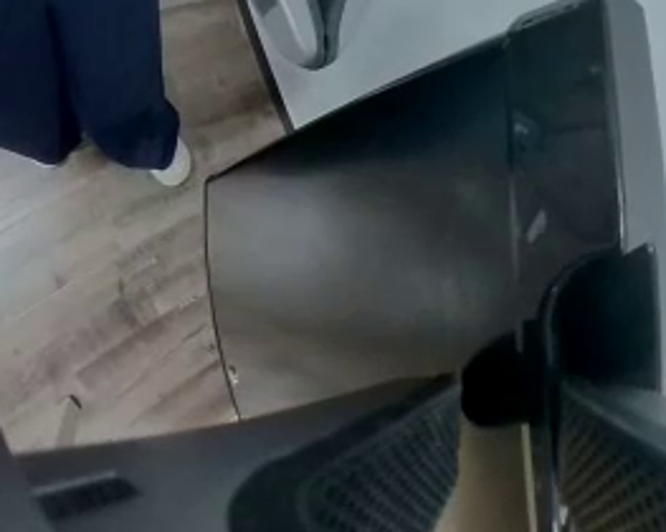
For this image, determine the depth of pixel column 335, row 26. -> approx. 203 mm
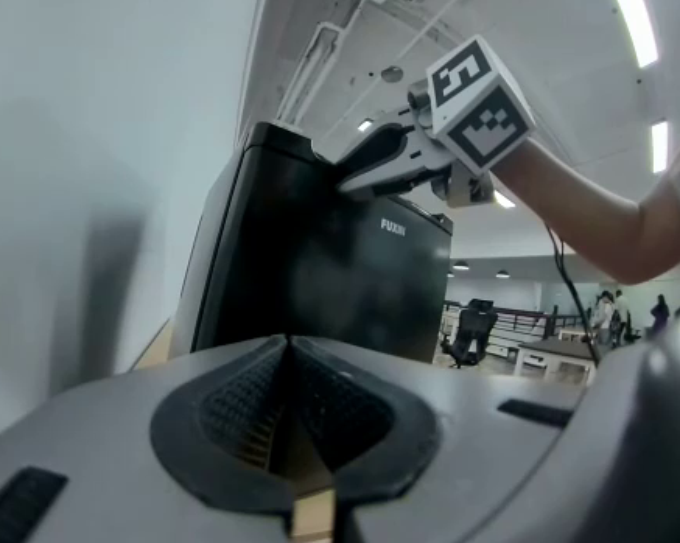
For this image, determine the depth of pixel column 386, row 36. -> approx. 1795 mm
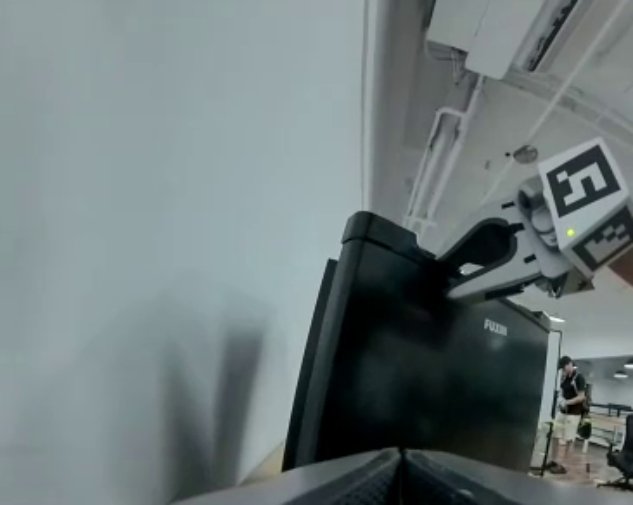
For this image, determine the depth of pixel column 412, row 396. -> approx. 212 mm
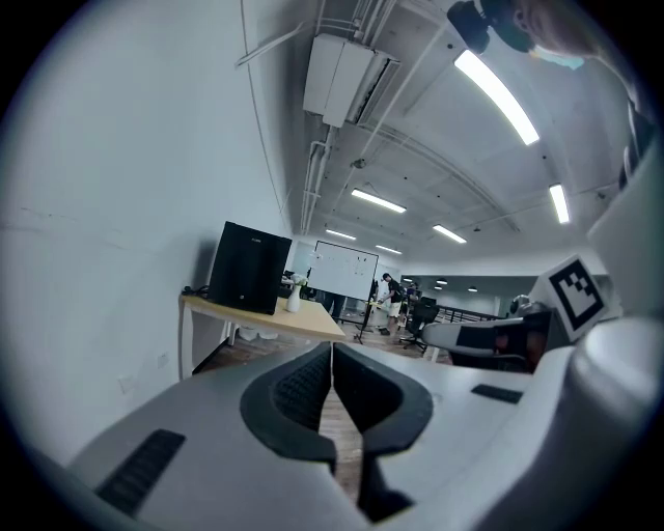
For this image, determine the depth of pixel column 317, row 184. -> approx. 2916 mm
